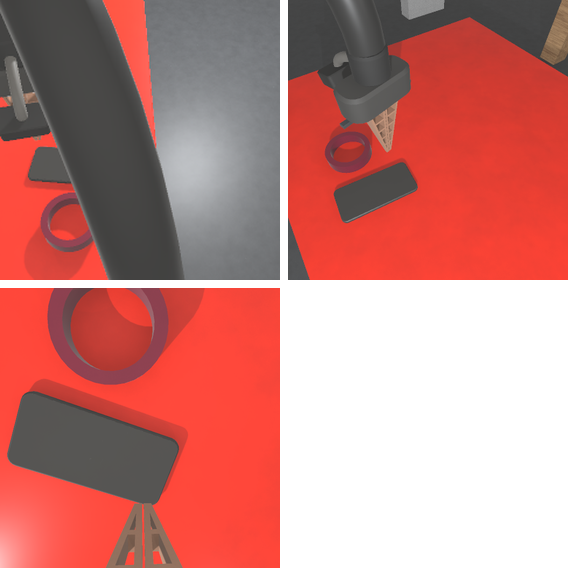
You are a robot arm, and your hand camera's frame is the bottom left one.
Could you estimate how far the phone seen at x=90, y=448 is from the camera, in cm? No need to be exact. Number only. 23
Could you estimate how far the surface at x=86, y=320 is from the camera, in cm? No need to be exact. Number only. 21
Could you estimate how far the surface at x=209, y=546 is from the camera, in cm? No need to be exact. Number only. 26
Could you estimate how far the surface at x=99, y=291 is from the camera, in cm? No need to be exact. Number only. 20
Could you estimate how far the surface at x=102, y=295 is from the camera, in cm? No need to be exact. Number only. 20
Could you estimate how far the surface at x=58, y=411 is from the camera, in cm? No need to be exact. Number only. 22
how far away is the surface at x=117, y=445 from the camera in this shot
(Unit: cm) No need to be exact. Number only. 23
